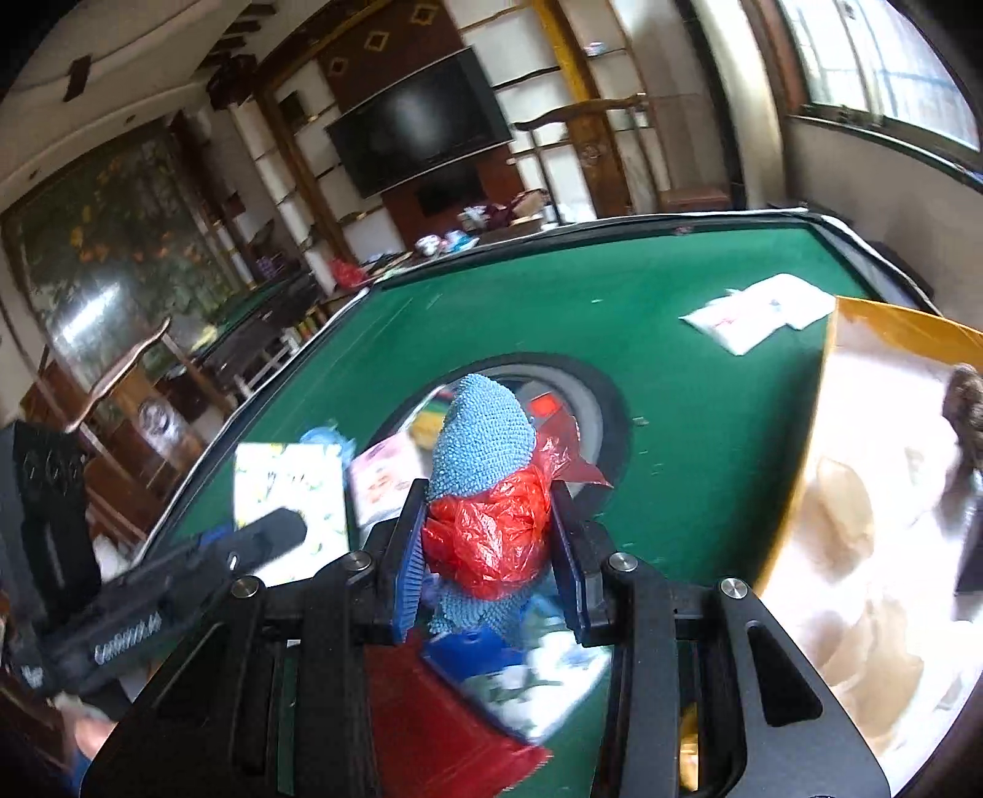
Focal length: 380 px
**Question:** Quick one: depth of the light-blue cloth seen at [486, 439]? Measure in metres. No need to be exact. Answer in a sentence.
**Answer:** I'd say 0.10 m.

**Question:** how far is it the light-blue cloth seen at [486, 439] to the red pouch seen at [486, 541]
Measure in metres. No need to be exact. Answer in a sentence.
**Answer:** It's about 0.03 m.

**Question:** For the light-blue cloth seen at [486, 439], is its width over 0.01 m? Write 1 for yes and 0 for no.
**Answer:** 1

